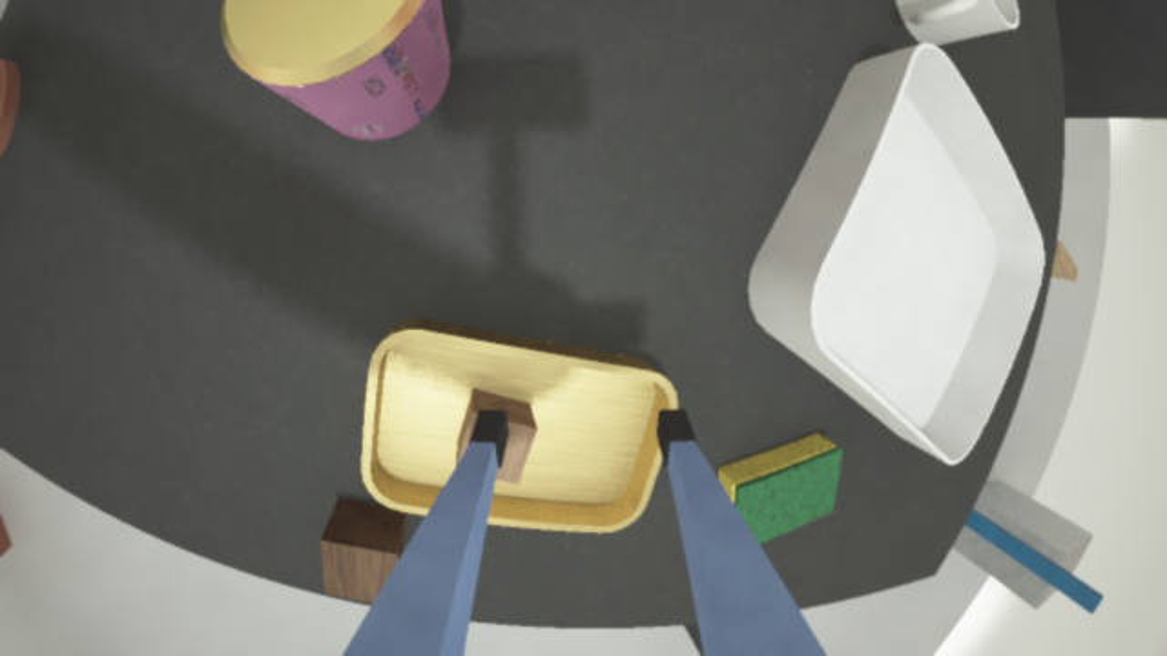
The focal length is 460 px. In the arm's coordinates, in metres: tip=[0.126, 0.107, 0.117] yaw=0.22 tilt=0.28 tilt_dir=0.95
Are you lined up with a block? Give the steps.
Block: at (518, 430)
Spot straight below the gripper: (547, 355)
Offset right in the picture ~ -0.019 m
Offset up in the picture ~ -0.027 m
Picture right, in the arm's axes = (cos(yaw), sin(yaw)) = (cos(0.22), sin(0.22)) = (0.976, 0.218)
Picture up, in the arm's axes = (-sin(yaw), cos(yaw)) = (-0.218, 0.976)
Move = offset right * picture right + offset up * picture up = -0.019 * (0.976, 0.218) + (-0.027) * (-0.218, 0.976) = (-0.013, -0.030) m
Goal = tip + move = (0.126, 0.107) + (-0.013, -0.030) = (0.113, 0.077) m
Distance to move = sqrt((-0.013)**2 + (-0.030)**2) = 0.033 m
Lined up (within 0.02 m)? 0.033 >= 0.02, so no
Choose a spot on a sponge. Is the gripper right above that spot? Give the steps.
Sponge: at (784, 485)
Spot straight below the gripper: (547, 355)
Offset right in the picture ~ 0.154 m
Offset up in the picture ~ -0.096 m
Picture right, in the arm's axes = (cos(yaw), sin(yaw)) = (cos(0.22), sin(0.22)) = (0.976, 0.218)
Picture up, in the arm's axes = (-sin(yaw), cos(yaw)) = (-0.218, 0.976)
Move = offset right * picture right + offset up * picture up = 0.154 * (0.976, 0.218) + (-0.096) * (-0.218, 0.976) = (0.171, -0.060) m
Goal = tip + move = (0.126, 0.107) + (0.171, -0.060) = (0.297, 0.047) m
Distance to move = sqrt(0.171**2 + (-0.060)**2) = 0.181 m
Lined up (within 0.02 m)? 0.181 >= 0.02, so no
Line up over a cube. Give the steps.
Cube: at (361, 549)
Spot straight below the gripper: (547, 355)
Offset right in the picture ~ -0.111 m
Offset up in the picture ~ -0.092 m
Picture right, in the arm's axes = (cos(yaw), sin(yaw)) = (cos(0.22), sin(0.22)) = (0.976, 0.218)
Picture up, in the arm's axes = (-sin(yaw), cos(yaw)) = (-0.218, 0.976)
Move = offset right * picture right + offset up * picture up = -0.111 * (0.976, 0.218) + (-0.092) * (-0.218, 0.976) = (-0.088, -0.114) m
Goal = tip + move = (0.126, 0.107) + (-0.088, -0.114) = (0.038, -0.007) m
Distance to move = sqrt((-0.088)**2 + (-0.114)**2) = 0.144 m
Already lined up (within 0.02 m)? 0.144 >= 0.02, so no
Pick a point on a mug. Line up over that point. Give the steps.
Mug: at (956, 24)
Spot straight below the gripper: (547, 355)
Offset right in the picture ~ 0.306 m
Offset up in the picture ~ 0.251 m
Picture right, in the arm's axes = (cos(yaw), sin(yaw)) = (cos(0.22), sin(0.22)) = (0.976, 0.218)
Picture up, in the arm's axes = (-sin(yaw), cos(yaw)) = (-0.218, 0.976)
Move = offset right * picture right + offset up * picture up = 0.306 * (0.976, 0.218) + 0.251 * (-0.218, 0.976) = (0.244, 0.312) m
Goal = tip + move = (0.126, 0.107) + (0.244, 0.312) = (0.370, 0.419) m
Distance to move = sqrt(0.244**2 + 0.312**2) = 0.396 m
Already lined up (within 0.02 m)? 0.396 >= 0.02, so no
